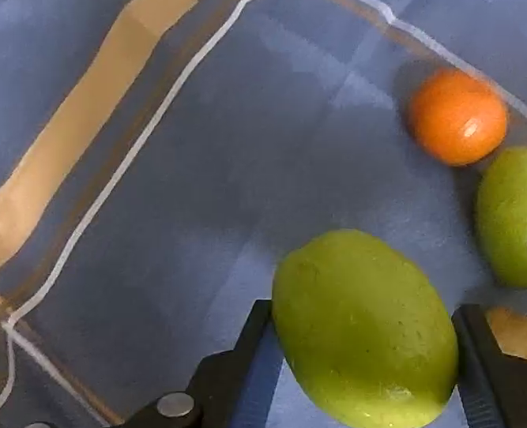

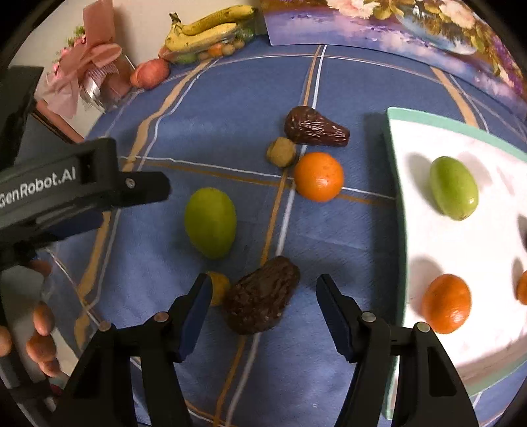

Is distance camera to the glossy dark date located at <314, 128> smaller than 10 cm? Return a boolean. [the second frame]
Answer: False
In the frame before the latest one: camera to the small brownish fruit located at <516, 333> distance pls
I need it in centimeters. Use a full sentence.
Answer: Seen from the camera, the small brownish fruit located at <516, 333> lies at a depth of 14.4 cm.
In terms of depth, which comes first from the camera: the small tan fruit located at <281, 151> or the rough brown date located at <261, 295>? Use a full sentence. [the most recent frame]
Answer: Between the small tan fruit located at <281, 151> and the rough brown date located at <261, 295>, the one closer to the camera is the rough brown date.
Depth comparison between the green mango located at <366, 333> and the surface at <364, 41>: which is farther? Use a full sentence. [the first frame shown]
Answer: Of the green mango located at <366, 333> and the surface at <364, 41>, the one with the larger depth is the surface at <364, 41>.
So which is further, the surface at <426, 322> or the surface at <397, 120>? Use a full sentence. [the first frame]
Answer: Between the surface at <426, 322> and the surface at <397, 120>, the one lying at greater depth is the surface at <397, 120>.
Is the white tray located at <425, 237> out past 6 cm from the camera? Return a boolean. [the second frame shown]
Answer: True
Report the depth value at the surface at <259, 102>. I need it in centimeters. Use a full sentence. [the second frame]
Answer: The surface at <259, 102> is at a depth of 19.2 cm.
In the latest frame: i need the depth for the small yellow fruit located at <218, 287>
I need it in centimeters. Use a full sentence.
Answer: From the lens, the small yellow fruit located at <218, 287> is about 12.2 cm away.
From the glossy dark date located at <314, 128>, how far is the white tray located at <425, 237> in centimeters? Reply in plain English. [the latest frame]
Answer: Straight-line distance, the glossy dark date located at <314, 128> to the white tray located at <425, 237>: 11.6 cm.
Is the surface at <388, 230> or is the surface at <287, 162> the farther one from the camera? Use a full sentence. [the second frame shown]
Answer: Ranking the surface at <388, 230> and the surface at <287, 162> by depth, the farther comes out as the surface at <287, 162>.
